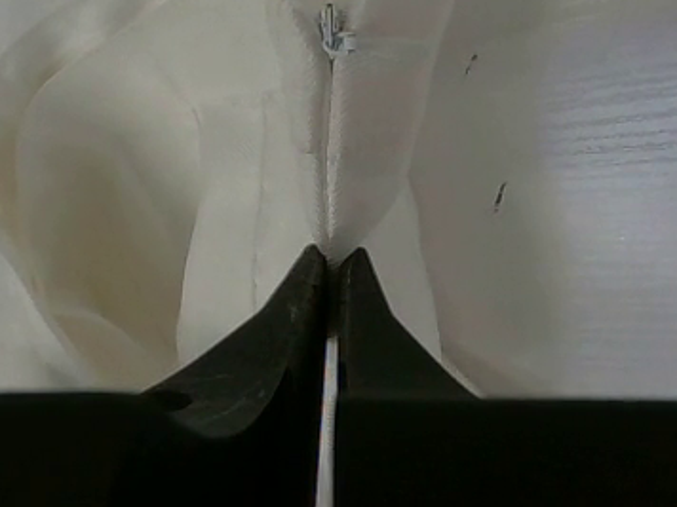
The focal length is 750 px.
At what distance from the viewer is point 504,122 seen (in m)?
0.170

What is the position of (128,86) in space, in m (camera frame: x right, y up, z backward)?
(-0.065, 0.052, -0.229)

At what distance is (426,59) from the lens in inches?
6.28

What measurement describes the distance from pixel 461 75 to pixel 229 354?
0.325 feet

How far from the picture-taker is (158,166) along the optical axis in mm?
245

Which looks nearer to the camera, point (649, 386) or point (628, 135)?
point (628, 135)

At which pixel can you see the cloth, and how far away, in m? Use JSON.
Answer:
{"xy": [179, 137], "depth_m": 0.232}

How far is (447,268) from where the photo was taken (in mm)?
208

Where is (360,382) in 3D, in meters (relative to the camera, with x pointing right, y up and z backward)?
(0.002, -0.014, -0.085)

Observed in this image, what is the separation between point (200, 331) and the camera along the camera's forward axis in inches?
10.84

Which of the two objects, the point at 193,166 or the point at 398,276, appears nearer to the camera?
the point at 398,276

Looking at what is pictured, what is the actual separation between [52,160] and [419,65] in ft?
0.543

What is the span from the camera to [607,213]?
0.171m

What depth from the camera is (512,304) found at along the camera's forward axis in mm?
204

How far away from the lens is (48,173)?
27.6 cm

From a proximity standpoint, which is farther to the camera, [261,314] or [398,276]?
[398,276]

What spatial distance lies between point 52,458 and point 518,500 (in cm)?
2.0

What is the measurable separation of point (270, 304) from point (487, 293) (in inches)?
4.12
